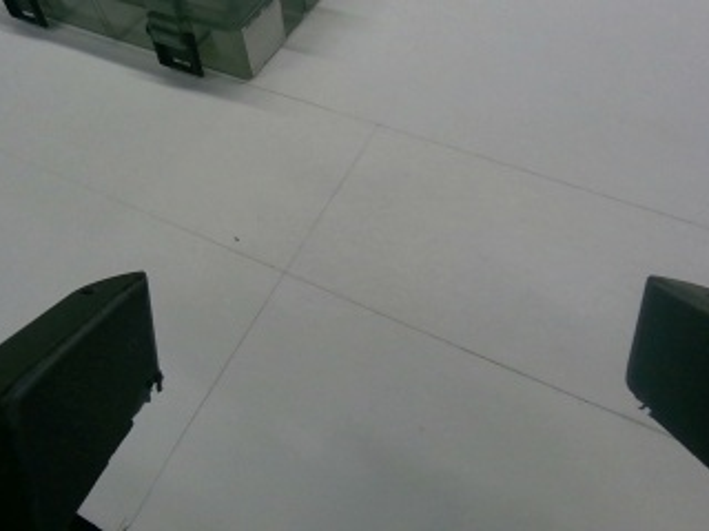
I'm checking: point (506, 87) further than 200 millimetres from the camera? yes
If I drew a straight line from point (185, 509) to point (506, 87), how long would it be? 239 millimetres
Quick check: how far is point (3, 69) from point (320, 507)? 299 millimetres
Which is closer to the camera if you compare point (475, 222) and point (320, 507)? point (320, 507)
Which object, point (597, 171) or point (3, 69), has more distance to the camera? point (3, 69)
